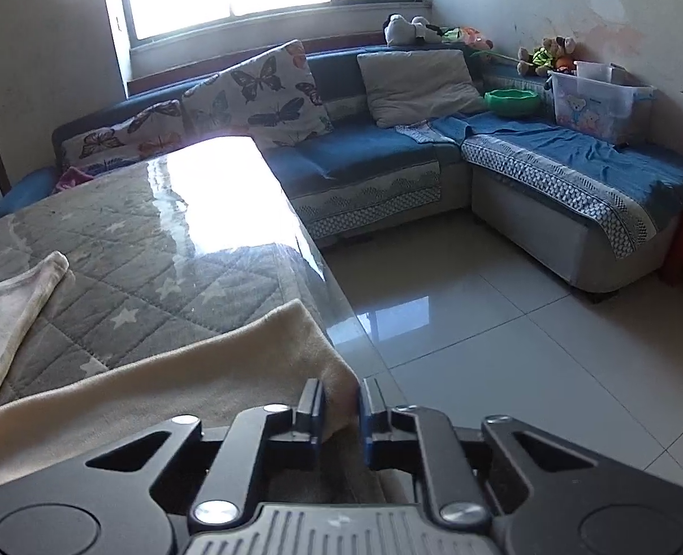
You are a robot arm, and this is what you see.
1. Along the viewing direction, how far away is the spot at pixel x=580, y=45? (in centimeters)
147 cm, roughly.
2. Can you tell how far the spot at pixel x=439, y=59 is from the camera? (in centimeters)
I'd say 184 cm.
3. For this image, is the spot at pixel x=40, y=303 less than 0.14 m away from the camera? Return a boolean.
False
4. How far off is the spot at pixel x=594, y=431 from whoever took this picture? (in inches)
31 in, roughly.
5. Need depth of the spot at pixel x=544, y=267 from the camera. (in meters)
Maybe 1.31 m.
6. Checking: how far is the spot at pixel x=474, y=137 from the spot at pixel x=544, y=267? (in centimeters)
About 55 cm apart.
